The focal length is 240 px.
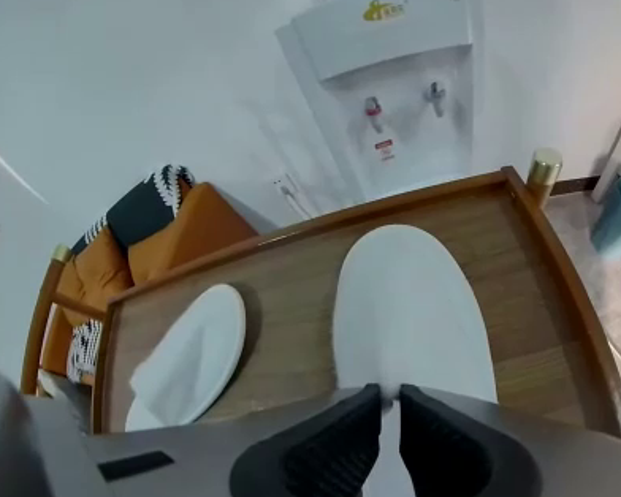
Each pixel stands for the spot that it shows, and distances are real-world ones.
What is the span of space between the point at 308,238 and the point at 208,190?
77.0 cm

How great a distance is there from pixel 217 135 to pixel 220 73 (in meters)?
0.197

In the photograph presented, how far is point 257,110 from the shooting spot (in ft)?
2.211

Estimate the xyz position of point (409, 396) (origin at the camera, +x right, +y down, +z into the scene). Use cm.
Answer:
(3.7, 6.0, 8.0)

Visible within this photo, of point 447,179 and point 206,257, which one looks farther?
point 447,179

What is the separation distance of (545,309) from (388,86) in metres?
0.382

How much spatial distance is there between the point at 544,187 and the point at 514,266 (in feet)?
0.233

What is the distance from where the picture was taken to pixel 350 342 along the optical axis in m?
0.152

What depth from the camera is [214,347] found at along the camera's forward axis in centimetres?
22.2

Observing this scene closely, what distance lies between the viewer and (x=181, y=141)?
2.542 ft

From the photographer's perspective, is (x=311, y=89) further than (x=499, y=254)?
Yes

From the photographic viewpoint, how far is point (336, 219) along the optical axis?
22.7 cm

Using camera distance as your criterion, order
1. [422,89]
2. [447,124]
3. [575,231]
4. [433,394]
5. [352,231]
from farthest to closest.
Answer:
1. [575,231]
2. [447,124]
3. [422,89]
4. [352,231]
5. [433,394]

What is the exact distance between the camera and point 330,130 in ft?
1.333

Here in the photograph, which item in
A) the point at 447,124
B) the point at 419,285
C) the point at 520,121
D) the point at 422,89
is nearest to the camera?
the point at 419,285

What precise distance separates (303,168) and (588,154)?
1117 mm

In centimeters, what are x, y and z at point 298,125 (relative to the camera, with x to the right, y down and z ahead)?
(-4.9, -36.4, 70.1)

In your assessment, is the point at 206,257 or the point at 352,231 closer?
the point at 352,231

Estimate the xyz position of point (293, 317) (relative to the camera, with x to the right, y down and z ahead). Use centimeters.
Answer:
(-1.6, 6.0, 21.1)

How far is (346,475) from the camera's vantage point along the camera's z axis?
68 millimetres

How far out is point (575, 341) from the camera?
8.2cm

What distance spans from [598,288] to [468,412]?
1082mm

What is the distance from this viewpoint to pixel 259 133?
737 millimetres
